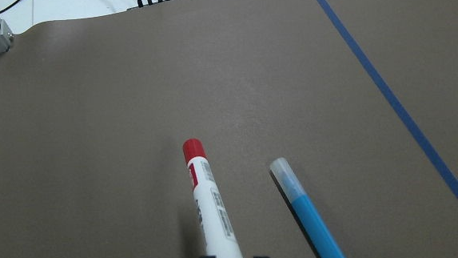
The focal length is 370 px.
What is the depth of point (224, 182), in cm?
31.8
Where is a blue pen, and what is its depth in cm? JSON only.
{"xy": [328, 251], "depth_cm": 26.9}
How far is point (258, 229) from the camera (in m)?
0.292
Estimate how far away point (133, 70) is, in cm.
40.1
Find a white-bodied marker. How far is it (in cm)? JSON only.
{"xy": [222, 246], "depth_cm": 17.7}
